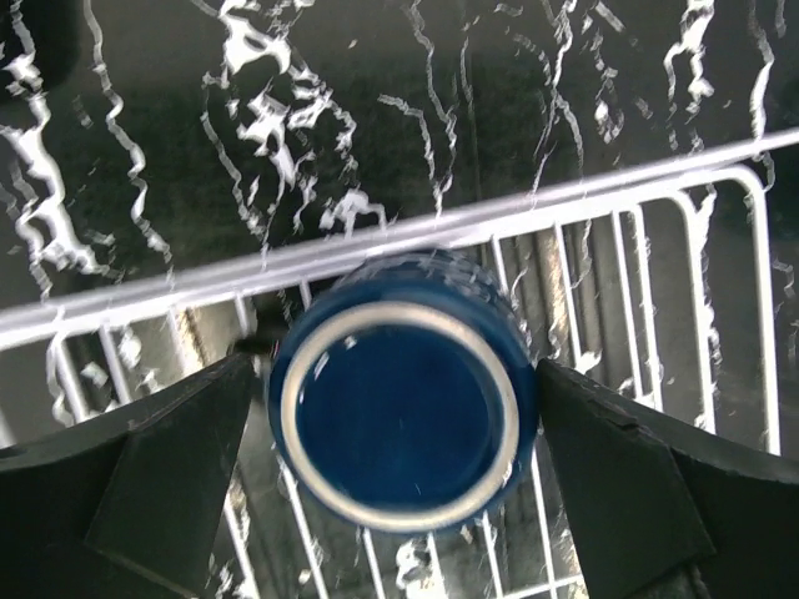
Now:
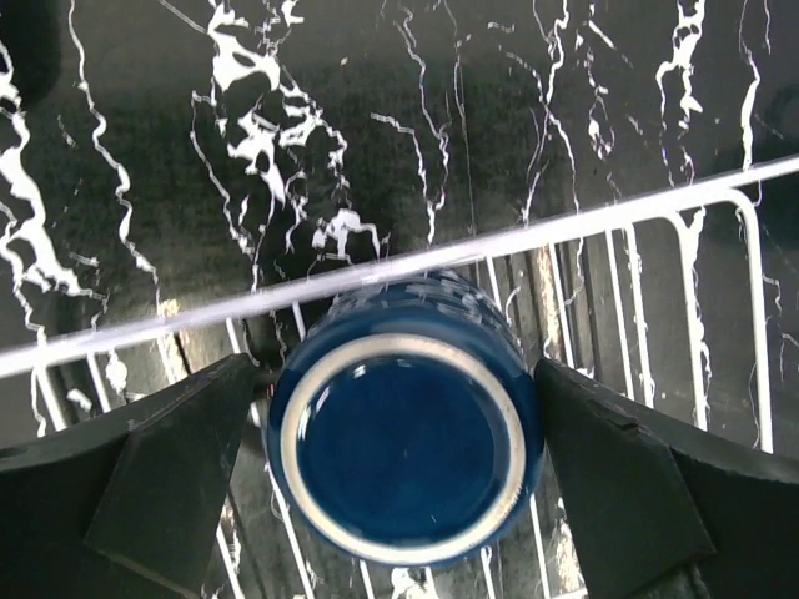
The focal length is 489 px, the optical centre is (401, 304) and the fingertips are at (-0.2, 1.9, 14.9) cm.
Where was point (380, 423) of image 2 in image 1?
[377, 393]
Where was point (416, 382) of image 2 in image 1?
[413, 351]
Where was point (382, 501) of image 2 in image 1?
[382, 467]
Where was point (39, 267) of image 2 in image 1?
[56, 245]
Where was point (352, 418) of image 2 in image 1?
[350, 387]
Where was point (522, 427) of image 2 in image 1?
[517, 403]
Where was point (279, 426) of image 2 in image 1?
[281, 392]
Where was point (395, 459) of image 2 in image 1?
[391, 428]
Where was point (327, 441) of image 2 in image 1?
[325, 409]
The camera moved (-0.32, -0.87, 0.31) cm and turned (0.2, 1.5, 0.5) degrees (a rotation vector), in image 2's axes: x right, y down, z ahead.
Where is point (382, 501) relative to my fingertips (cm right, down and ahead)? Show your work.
In image 1: (382, 467)
Lens distortion: small
Without the rotation = (382, 467) rotated by (-0.2, -1.5, -0.5) degrees = (371, 469)
Shift in y = 469 − 501 = -32 px
Pixels from centre = 469 − 304 = 165 px
Depth = (focal length × move down − pixels from centre × move ahead) / shift = (489 × (-0.87) − 165 × 0.31) / (-32) = (-425.43 − 51.15) / (-32) = -476.58 / (-32) = 14.9 cm
Right of the camera = (x − centre x) × depth / focal length = (382 − 401) × 14.9 / 489 = -0.6 cm
Down from the camera = (y − centre y) × depth / focal length = (501 − 304) × 14.9 / 489 = 6.0 cm
Offset = (right, down, depth) − fingertips = (-0.6, 6.0, 14.9) − (-0.2, 1.9, 14.9) = (-0.4, 4.1, 0.0) cm
Between the fingers? no
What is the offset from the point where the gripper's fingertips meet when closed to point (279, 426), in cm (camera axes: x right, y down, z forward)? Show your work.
In image 1: (281, 392)
Lens distortion: small
Without the rotation = (281, 392) rotated by (-0.2, -1.5, -0.5) degrees = (268, 395)
Shift in y = 395 − 426 = -31 px
Pixels from centre = 395 − 304 = 91 px
Depth = (focal length × move down − pixels from centre × move ahead) / shift = (489 × (-0.87) − 91 × 0.31) / (-31) = (-425.43 − 28.21) / (-31) = -453.64 / (-31) = 14.6 cm
Right of the camera = (x − centre x) × depth / focal length = (279 − 401) × 14.6 / 489 = -3.6 cm
Down from the camera = (y − centre y) × depth / focal length = (426 − 304) × 14.6 / 489 = 3.6 cm
Offset = (right, down, depth) − fingertips = (-3.6, 3.6, 14.6) − (-0.2, 1.9, 14.9) = (-3.4, 1.7, -0.3) cm
Between the fingers? maybe
